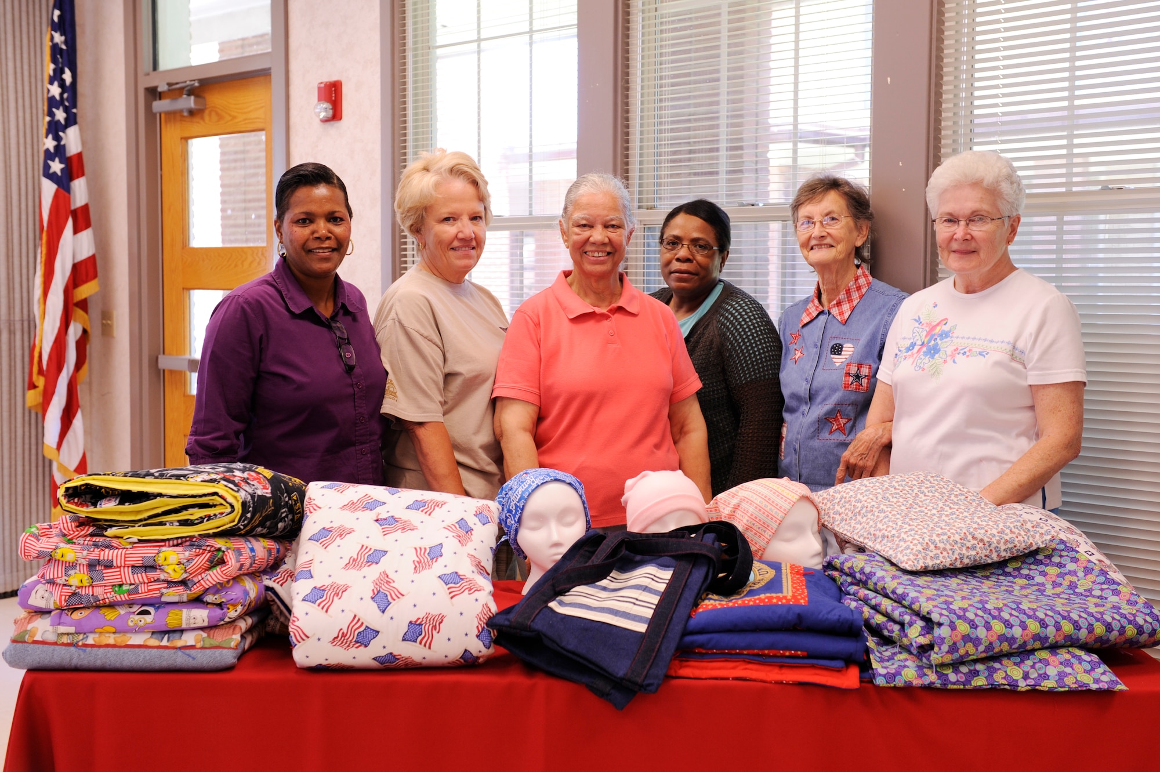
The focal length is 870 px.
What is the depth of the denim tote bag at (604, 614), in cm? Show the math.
Edge pixels: (552, 674), (720, 520)
True span ≈ 31.8 cm
Span in the image = √((720 - 552)² + (674 - 520)²) = 228 px
Distance = focal length × true span / span in the image = 870 × 31.8 / 228 = 121.3 cm
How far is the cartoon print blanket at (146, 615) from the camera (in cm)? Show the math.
Edge pixels: (21, 606), (265, 601)
True span ≈ 35.1 cm
Span in the image = √((265 - 21)² + (606 - 601)²) = 244 px
Distance = focal length × true span / span in the image = 870 × 35.1 / 244 = 125.2 cm
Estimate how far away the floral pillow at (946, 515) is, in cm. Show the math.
Edge pixels: (826, 526), (1042, 526)
True span ≈ 33.5 cm
Span in the image = 1042 - 826 = 216 px
Distance = focal length × true span / span in the image = 870 × 33.5 / 216 = 134.9 cm
